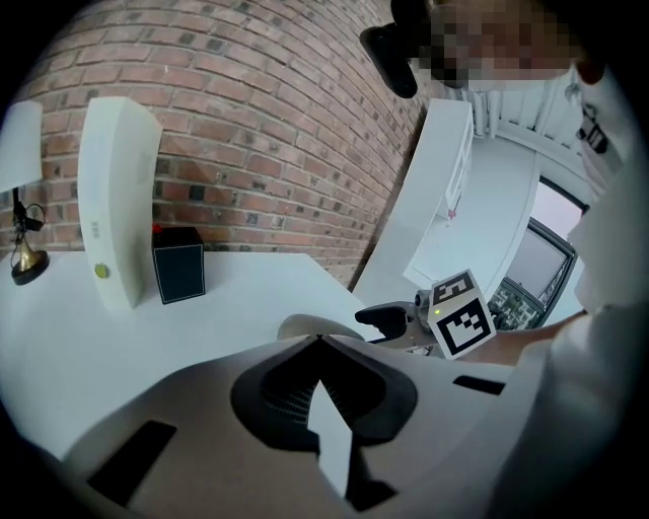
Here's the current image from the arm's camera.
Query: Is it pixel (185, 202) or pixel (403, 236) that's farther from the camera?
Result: pixel (403, 236)
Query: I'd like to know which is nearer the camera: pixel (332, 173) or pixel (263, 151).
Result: pixel (263, 151)
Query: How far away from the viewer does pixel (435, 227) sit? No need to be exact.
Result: 1.25 meters
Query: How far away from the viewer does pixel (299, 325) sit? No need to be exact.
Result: 0.24 meters
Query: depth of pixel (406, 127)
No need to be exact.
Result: 0.67 meters
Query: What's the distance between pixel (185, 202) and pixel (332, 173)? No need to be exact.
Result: 0.52 meters
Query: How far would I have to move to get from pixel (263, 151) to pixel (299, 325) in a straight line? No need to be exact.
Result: 0.47 meters
